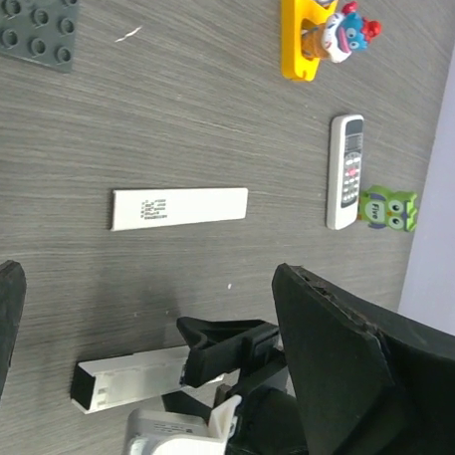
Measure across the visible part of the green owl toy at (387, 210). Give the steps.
True size ≈ 4.8 cm
Edge pixels: (386, 226), (389, 189)
Apparent size = √((389 - 386)² + (226 - 189)²) = 37 px
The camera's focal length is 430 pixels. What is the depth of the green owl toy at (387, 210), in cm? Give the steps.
Distance from the camera = focal length · true size / apparent size = 430 · 4.8 / 37 = 55.8 cm
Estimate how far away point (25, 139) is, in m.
0.251
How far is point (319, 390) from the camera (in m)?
0.108
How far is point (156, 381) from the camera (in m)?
0.330
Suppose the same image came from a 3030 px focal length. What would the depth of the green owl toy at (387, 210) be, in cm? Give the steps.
Distance from the camera = focal length · true size / apparent size = 3030 · 4.8 / 37 = 393.1 cm
